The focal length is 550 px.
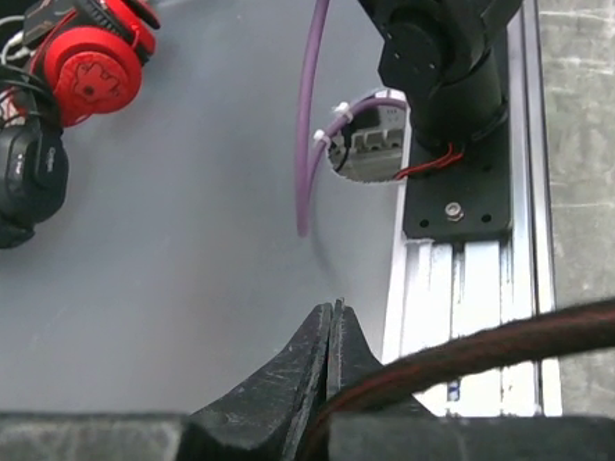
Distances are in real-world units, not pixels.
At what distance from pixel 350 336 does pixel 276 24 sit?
19.90 inches

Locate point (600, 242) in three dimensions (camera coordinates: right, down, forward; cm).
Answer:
(17.4, 0.7, 31.1)

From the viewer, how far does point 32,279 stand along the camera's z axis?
50.7 cm

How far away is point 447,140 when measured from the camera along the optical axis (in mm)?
373

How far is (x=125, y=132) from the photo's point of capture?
57.1cm

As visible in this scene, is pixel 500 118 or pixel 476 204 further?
pixel 500 118

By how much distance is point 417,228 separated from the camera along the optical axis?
356mm

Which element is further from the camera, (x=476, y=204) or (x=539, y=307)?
(x=476, y=204)

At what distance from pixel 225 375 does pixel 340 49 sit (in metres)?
0.31

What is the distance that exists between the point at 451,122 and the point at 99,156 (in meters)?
0.37

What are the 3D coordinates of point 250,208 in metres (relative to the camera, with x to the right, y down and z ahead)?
(-0.044, -0.017, 0.440)

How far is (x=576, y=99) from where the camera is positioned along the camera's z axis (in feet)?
1.22

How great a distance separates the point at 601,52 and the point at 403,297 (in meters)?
0.23

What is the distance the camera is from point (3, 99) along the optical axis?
560 millimetres

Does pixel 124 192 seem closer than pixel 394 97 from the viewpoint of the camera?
No

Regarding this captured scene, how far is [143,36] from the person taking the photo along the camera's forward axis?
58.6cm

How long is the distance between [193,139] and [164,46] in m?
0.17

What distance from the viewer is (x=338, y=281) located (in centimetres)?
37.0

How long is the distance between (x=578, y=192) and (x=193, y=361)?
11.05 inches

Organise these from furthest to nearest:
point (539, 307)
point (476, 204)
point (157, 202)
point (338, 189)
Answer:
1. point (157, 202)
2. point (338, 189)
3. point (476, 204)
4. point (539, 307)

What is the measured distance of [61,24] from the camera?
2.076ft

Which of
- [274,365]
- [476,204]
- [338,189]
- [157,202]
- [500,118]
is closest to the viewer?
[274,365]

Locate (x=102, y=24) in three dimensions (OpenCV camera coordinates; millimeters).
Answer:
(-200, -201, 555)
